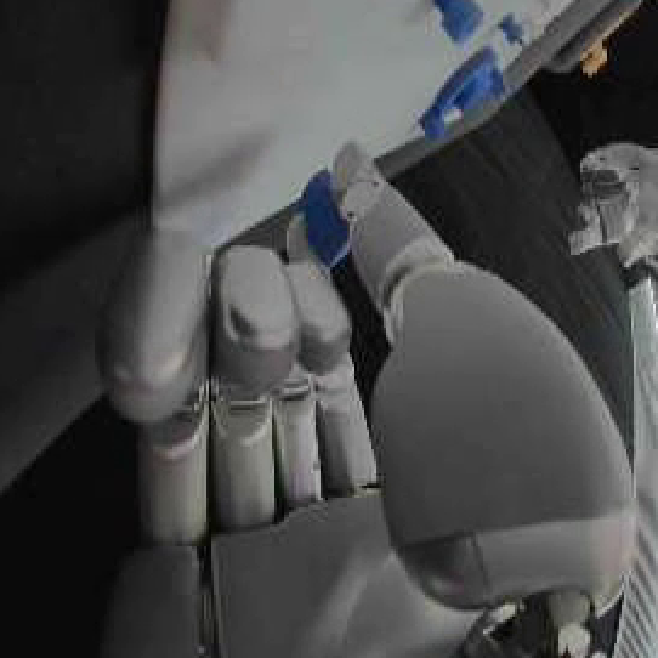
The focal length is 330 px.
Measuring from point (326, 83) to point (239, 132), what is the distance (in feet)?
0.118

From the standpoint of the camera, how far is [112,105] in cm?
6.8

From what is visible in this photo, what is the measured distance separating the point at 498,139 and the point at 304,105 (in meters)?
1.619

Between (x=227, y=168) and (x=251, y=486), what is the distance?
0.091 meters

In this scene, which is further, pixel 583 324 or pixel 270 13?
pixel 583 324

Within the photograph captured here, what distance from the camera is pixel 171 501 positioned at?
8.6 centimetres

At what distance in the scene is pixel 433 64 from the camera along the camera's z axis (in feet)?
0.526

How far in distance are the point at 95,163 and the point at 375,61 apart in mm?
103

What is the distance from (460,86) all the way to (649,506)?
67.80 inches

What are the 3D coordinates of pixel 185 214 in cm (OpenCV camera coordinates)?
(-5.8, -3.5, 12.2)

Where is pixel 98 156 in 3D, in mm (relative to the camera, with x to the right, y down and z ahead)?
(-67, -37, 77)

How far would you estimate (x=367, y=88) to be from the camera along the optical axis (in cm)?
13.6

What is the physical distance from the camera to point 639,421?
1.272 m

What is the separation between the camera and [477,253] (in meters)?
0.917

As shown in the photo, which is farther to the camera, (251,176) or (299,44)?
(251,176)

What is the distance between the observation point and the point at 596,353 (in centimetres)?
119.7

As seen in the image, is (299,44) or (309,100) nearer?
(299,44)

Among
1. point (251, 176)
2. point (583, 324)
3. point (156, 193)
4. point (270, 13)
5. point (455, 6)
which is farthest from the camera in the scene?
point (583, 324)

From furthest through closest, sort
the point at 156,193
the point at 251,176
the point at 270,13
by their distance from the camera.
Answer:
the point at 251,176 > the point at 156,193 > the point at 270,13

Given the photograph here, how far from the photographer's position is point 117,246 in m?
0.117

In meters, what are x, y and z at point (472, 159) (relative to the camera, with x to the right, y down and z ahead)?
(0.541, -0.525, 1.104)

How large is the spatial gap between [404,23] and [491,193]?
4.004 feet

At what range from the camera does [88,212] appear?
0.295ft
